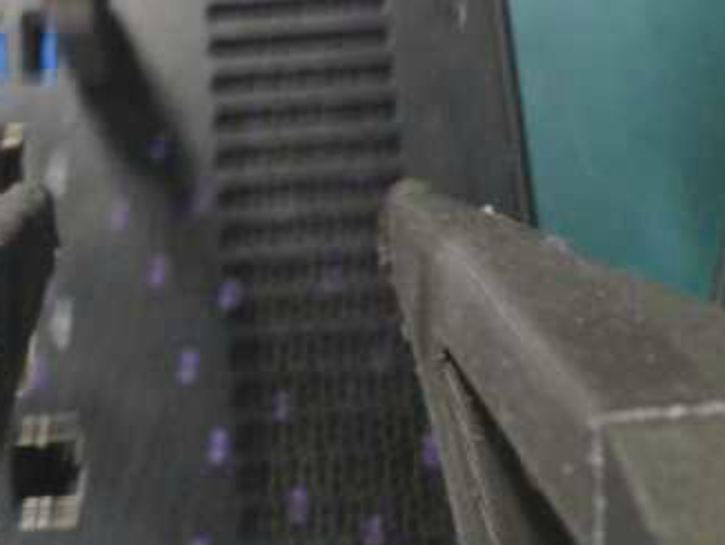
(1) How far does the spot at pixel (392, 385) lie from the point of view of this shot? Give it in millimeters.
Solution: 215 mm
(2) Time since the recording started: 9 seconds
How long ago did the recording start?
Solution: The recording started 9 seconds ago.
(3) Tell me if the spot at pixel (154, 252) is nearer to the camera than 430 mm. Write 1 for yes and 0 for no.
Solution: 1
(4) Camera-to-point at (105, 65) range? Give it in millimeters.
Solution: 218 mm
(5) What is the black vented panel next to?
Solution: The black vented panel is next to a teal surface.
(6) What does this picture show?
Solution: A blurry close-up shows dark gripper fingers over a black panel with ridged vents and small purple spots, with a teal surface at the right.
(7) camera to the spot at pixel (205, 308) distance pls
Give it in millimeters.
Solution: 216 mm
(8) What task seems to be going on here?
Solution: Possibly working on a vented black device
